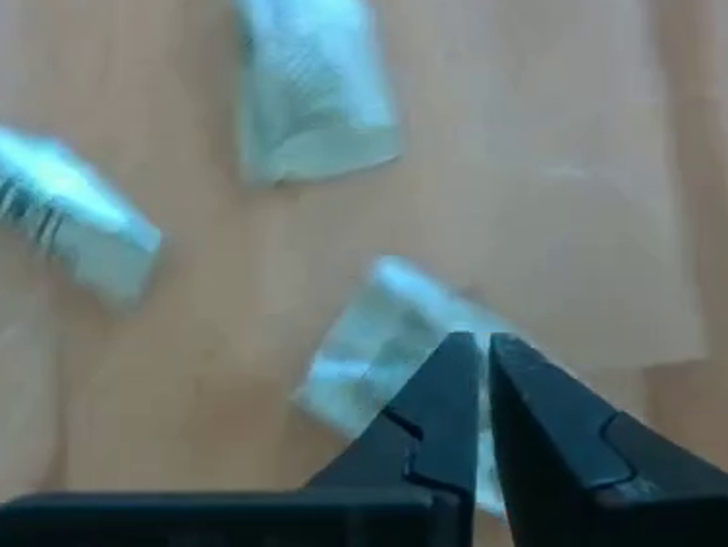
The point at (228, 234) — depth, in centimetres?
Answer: 13.6 centimetres
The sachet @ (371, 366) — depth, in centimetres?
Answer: 12.1 centimetres
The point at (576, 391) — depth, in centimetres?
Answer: 8.0 centimetres
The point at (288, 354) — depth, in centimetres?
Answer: 13.1 centimetres
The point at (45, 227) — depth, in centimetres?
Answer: 12.9 centimetres
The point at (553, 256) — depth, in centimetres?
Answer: 12.4 centimetres
